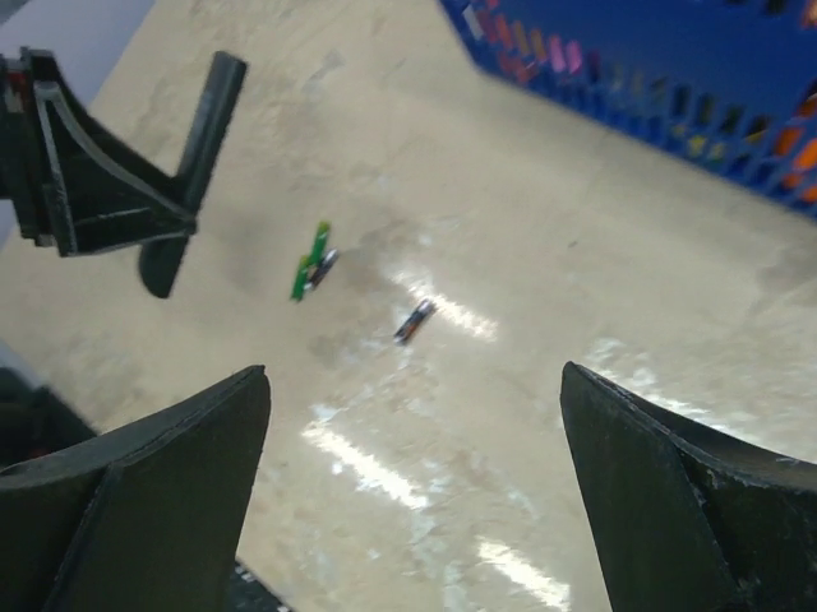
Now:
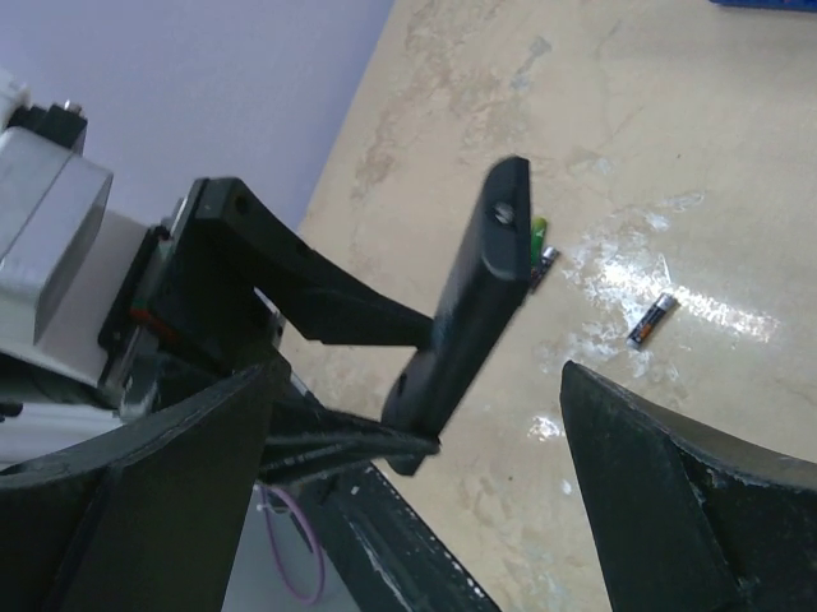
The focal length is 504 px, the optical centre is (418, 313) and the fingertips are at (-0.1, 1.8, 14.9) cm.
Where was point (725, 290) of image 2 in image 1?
[470, 299]
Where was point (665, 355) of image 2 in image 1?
[423, 351]
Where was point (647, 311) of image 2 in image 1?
[412, 313]
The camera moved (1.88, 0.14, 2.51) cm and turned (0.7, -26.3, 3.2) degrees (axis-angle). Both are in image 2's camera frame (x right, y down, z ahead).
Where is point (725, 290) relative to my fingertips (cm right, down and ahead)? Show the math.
Same point in image 1: (470, 299)
Lens distortion: small
Corrected for the turn = (470, 299) rotated by (-0.7, 26.3, -3.2) degrees = (734, 293)
Disparity in x = 734 - 725 = 9 px, too small to triangulate
Depth by eye ≈ 31.7 cm
Right of the camera ≈ 19.6 cm
Down from the camera ≈ -1.5 cm
Offset = (right, down, depth) - fingertips = (19.6, -1.5, 31.7) - (-0.1, 1.8, 14.9) = (19.7, -3.3, 16.8) cm
Would closing now pinch that exact spot? no
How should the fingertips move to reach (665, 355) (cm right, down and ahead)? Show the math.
Same point in image 1: (423, 351)
Lens distortion: small, but the parallax is too slight for a reliable depth
Depth by eye ≈ 33.4 cm
Right of the camera = (x - centre x) · depth / focal length = (665 - 418) · 33.4 / 504 = 16.4 cm
Down from the camera = (y - centre y) · depth / focal length = (355 - 313) · 33.4 / 504 = 2.8 cm
Offset = (right, down, depth) - fingertips = (16.4, 2.8, 33.4) - (-0.1, 1.8, 14.9) = (16.5, 1.0, 18.5) cm
Would closing now pinch that exact spot? no
